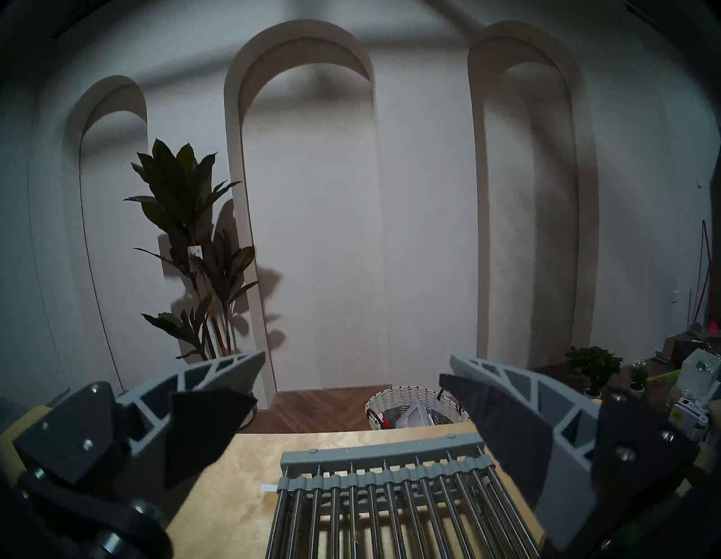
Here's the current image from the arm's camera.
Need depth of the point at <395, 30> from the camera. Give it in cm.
124 cm.
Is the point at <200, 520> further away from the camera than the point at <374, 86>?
No.
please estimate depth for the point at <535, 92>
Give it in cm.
146 cm.
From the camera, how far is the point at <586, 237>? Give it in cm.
152 cm.
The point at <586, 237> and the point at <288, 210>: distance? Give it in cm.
184 cm.
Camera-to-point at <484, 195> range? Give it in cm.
158 cm.
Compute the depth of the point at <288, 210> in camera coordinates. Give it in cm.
160 cm.
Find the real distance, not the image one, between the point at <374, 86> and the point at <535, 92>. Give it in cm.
103 cm.
